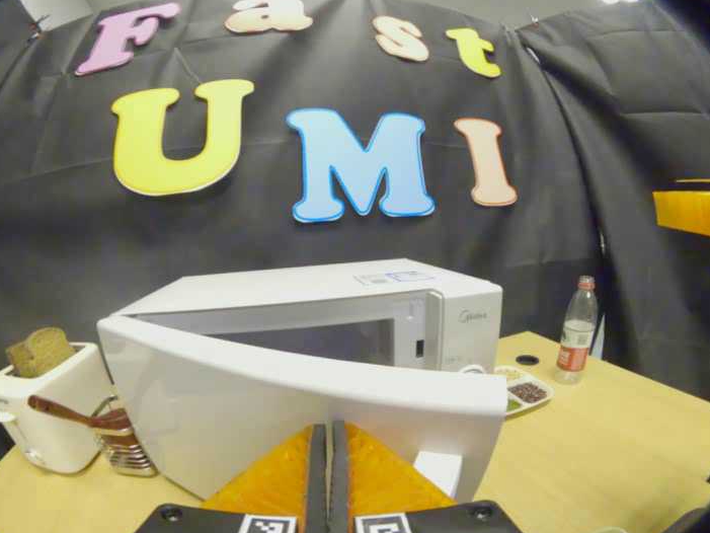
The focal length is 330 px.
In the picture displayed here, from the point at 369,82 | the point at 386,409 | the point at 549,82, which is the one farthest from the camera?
the point at 549,82

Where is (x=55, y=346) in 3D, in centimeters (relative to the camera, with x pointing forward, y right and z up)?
(32.6, -46.5, -13.5)

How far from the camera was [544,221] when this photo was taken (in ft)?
3.039

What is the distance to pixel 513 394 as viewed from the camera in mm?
504

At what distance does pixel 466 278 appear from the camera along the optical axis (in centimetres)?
39.9

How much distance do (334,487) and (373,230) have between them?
725 mm

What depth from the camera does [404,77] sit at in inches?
31.53

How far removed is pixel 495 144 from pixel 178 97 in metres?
0.917

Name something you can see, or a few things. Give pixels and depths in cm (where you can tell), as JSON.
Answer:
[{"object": "wooden table", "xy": [622, 447]}, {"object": "drink bottle", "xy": [576, 330], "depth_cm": 50.3}, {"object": "white microwave", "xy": [308, 300], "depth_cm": 31.8}, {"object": "white toaster", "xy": [64, 443]}]

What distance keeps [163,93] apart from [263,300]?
0.694 meters

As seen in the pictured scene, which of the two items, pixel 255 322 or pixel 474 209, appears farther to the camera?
pixel 474 209

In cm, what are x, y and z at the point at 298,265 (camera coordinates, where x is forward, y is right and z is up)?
(73.1, -12.9, 0.2)

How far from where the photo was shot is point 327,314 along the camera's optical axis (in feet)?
1.063

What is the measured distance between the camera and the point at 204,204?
642 mm

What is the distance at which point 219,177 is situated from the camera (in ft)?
2.127

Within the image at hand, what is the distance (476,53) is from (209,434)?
140.0 cm

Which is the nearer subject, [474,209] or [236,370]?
[236,370]

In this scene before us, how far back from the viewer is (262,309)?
304 mm
